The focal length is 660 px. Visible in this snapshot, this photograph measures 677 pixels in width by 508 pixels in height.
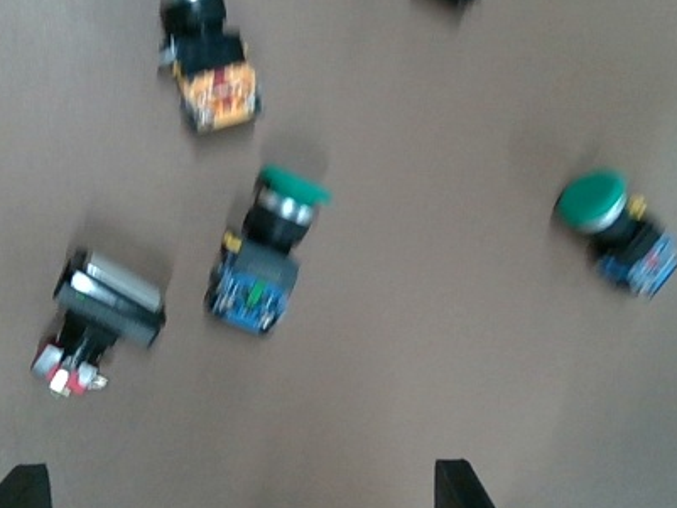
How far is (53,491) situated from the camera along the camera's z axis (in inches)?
12.75

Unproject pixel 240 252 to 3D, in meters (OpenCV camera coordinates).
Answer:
(-0.047, -0.001, 0.311)

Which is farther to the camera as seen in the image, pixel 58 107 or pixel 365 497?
pixel 365 497

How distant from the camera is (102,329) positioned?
29.5cm

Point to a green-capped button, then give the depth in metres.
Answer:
[269,252], 0.315 metres

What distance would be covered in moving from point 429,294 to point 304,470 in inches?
4.82

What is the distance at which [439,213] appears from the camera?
375 millimetres

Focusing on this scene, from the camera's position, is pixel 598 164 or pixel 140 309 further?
pixel 598 164

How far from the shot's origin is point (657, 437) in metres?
0.465

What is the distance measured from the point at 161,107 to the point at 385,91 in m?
0.119

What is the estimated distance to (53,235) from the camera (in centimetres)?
30.3

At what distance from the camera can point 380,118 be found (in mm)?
353

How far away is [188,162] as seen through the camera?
320 millimetres

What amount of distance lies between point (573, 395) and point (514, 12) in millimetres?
240

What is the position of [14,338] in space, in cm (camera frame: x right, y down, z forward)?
(-15.7, 4.1, 30.4)

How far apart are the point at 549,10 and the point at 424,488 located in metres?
0.290

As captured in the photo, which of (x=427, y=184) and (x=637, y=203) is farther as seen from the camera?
(x=637, y=203)

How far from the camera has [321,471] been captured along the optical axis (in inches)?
14.84
